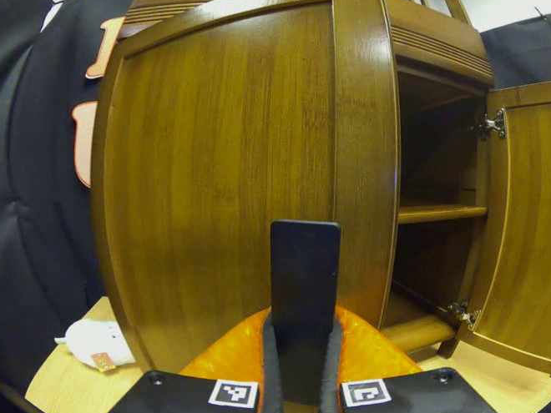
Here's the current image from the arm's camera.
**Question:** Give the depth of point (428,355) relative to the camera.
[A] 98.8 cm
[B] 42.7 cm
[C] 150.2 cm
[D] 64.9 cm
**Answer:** B

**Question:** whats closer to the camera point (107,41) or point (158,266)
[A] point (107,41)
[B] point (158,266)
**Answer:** B

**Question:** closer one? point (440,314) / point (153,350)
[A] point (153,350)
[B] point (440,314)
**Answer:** A

